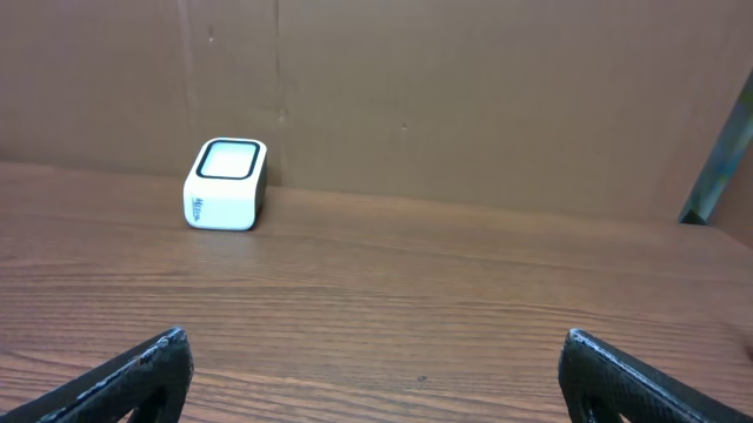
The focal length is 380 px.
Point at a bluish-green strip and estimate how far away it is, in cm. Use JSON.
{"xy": [719, 165], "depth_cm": 57.8}
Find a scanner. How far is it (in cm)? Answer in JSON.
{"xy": [226, 186], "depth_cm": 47.6}
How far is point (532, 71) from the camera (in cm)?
53.9
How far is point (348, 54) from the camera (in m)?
0.546
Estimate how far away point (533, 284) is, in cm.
43.9
